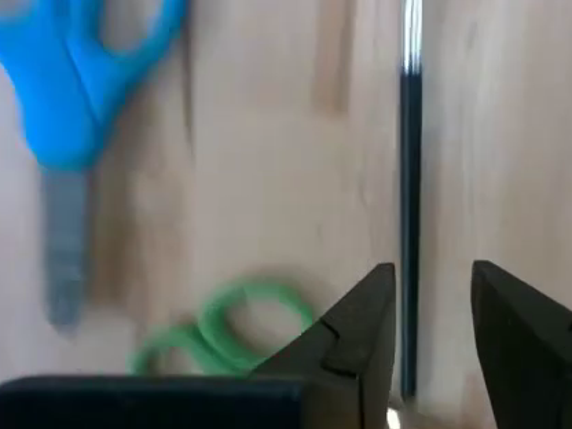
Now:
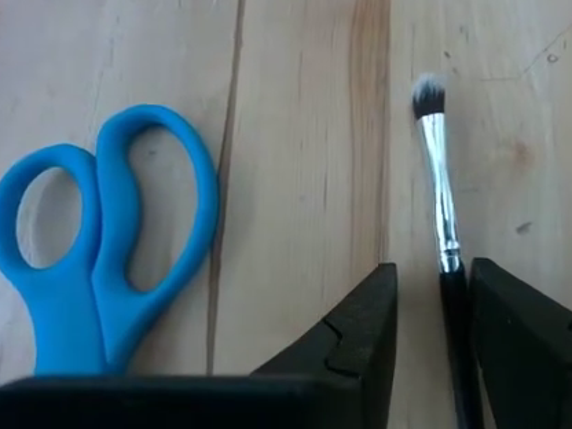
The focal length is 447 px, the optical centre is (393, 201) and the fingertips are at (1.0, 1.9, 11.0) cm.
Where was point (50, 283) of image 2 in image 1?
[17, 37]
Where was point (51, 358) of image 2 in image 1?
[36, 122]
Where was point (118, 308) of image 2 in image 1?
[98, 70]
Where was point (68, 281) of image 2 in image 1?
[38, 38]
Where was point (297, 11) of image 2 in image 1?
out of view
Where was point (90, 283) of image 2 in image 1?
[64, 44]
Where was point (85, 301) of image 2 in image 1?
[62, 60]
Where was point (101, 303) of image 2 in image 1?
[79, 63]
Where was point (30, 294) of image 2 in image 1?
out of view
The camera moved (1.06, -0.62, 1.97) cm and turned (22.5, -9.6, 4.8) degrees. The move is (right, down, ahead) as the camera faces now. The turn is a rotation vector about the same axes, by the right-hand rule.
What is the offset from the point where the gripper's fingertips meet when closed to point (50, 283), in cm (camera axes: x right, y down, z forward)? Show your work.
Match in image 1: (17, 37)
Lens distortion: small
With the camera's turn undone = (17, 37) rotated by (-22.5, 9.6, -4.8) degrees = (140, 251)
Parallax in x = 140 − 50 = 90 px
Pixels from centre = 140 − 393 = -253 px
Depth = (focal length × move right − pixels from centre × move ahead) / parallax = (447 × 1.06 − (-253) × 1.97) / 90 = (473.82 − (-498.41)) / 90 = 972.23 / 90 = 10.8 cm
Right of the camera = (x − centre x) × depth / focal length = (50 − 393) × 10.8 / 447 = -8.3 cm
Down from the camera = (y − centre y) × depth / focal length = (283 − 201) × 10.8 / 447 = 2.0 cm
From the fingertips = (right, down, depth) − fingertips = (-8.3, 2.0, 10.8) − (1.0, 1.9, 11.0) = (-9.3, 0.1, -0.2) cm
Is that point where the fingertips would close? no
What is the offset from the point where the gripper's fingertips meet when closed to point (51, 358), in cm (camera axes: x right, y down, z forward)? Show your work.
Match in image 1: (36, 122)
Lens distortion: small
With the camera's turn undone = (36, 122) rotated by (-22.5, 9.6, -4.8) degrees = (142, 324)
Parallax in x = 142 − 51 = 91 px
Pixels from centre = 142 − 393 = -251 px
Depth = (focal length × move right − pixels from centre × move ahead) / parallax = (447 × 1.06 − (-251) × 1.97) / 91 = (473.82 − (-494.47)) / 91 = 968.29 / 91 = 10.6 cm
Right of the camera = (x − centre x) × depth / focal length = (51 − 393) × 10.6 / 447 = -8.1 cm
Down from the camera = (y − centre y) × depth / focal length = (358 − 201) × 10.6 / 447 = 3.7 cm
From the fingertips = (right, down, depth) − fingertips = (-8.1, 3.7, 10.6) − (1.0, 1.9, 11.0) = (-9.1, 1.8, -0.4) cm
Is that point where the fingertips would close? no
